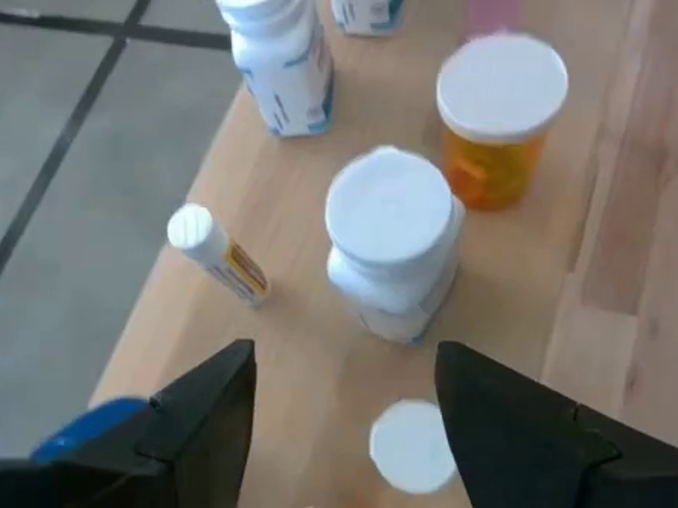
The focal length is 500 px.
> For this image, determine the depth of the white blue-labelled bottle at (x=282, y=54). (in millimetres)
about 226mm
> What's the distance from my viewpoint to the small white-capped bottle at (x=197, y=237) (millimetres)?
about 183mm
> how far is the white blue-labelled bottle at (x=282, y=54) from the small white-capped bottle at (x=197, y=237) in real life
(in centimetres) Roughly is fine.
about 10cm
